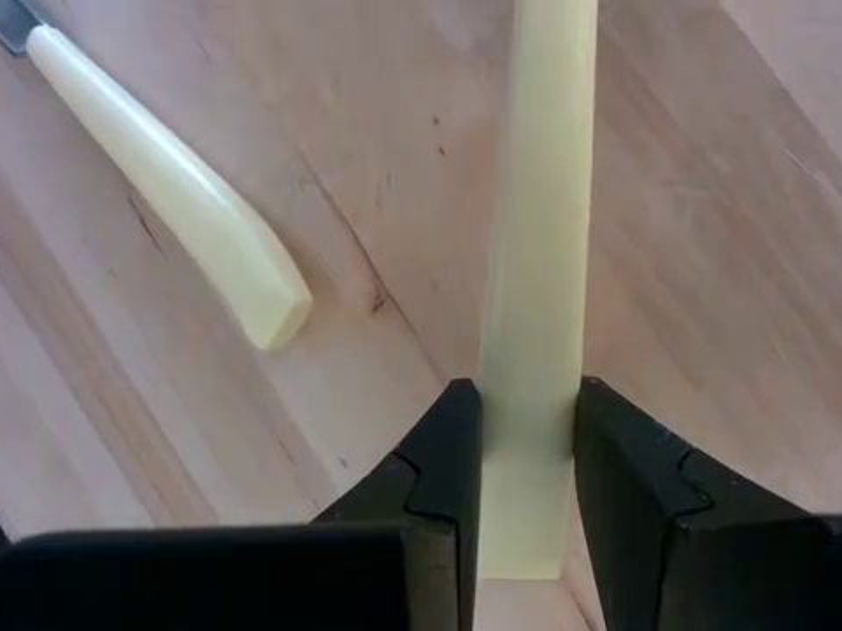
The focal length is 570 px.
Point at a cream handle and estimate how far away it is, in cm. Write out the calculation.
Position in the image: (528, 379)
Edges: (487, 284), (585, 292)
Apparent span = √((585 − 487)² + (292 − 284)²) = 98 px
True span ≈ 1.8 cm
Distance = focal length × true span ÷ apparent span = 570 × 1.8 ÷ 98 = 10.5 cm
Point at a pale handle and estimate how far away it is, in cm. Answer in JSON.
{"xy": [228, 239], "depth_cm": 14.1}
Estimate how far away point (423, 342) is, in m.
0.13
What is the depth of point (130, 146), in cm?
15.0
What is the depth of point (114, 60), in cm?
15.3
